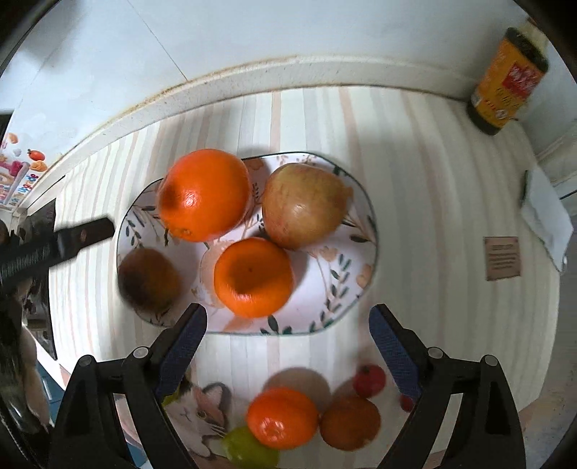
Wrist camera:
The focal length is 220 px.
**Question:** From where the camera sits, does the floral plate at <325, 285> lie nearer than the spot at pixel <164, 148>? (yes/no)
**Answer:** yes

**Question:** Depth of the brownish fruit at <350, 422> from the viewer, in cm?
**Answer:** 13.2

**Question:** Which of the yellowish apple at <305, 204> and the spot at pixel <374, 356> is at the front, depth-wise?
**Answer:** yellowish apple at <305, 204>

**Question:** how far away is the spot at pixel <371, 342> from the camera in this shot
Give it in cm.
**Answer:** 18.3

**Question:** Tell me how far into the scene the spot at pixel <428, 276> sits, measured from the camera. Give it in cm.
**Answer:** 18.3

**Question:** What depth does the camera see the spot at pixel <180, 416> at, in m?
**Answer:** 0.197

